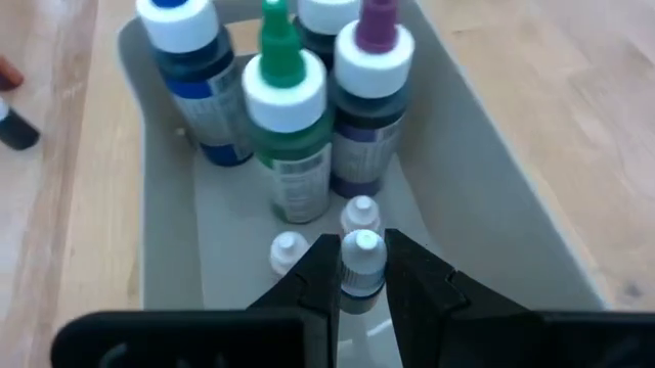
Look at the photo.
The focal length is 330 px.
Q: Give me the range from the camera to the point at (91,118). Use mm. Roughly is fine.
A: Approx. 219 mm.
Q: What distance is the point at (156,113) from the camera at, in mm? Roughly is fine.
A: Approx. 159 mm.
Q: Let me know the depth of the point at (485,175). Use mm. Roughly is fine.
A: Approx. 128 mm.
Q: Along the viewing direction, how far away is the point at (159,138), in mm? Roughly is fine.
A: Approx. 157 mm.
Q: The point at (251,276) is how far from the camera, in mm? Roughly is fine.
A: Approx. 172 mm.
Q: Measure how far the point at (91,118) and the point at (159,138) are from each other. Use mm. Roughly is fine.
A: Approx. 102 mm.
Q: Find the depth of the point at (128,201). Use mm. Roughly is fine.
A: Approx. 191 mm.
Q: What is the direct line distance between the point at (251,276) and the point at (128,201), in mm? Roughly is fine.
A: Approx. 87 mm.
